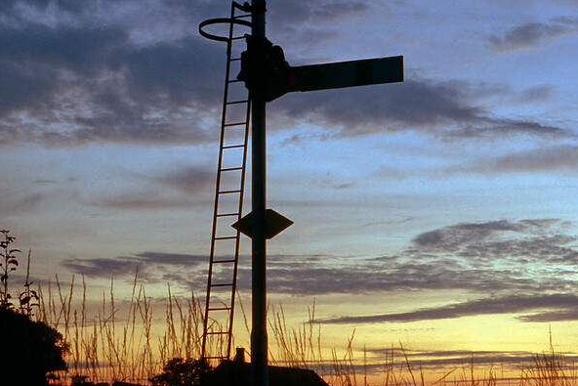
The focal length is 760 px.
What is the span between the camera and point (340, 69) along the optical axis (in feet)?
28.9

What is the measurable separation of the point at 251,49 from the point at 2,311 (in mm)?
4103

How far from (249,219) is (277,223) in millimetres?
370

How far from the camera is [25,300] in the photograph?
797 cm

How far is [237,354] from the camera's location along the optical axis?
9.20m

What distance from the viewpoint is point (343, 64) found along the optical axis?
881cm

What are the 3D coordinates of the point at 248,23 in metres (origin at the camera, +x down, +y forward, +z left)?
(-2.12, 9.47, 0.51)

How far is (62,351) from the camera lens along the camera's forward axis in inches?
309

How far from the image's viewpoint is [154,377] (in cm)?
807

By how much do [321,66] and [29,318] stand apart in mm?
4319

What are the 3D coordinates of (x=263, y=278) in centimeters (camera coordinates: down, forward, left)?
(98, 876, 30)

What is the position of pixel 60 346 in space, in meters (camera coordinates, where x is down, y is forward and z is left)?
(1.63, 8.04, 2.44)

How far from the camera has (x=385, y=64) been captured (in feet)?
28.4

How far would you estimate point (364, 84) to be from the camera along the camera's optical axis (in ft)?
28.6

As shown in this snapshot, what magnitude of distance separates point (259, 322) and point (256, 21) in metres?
3.63

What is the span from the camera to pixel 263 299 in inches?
344
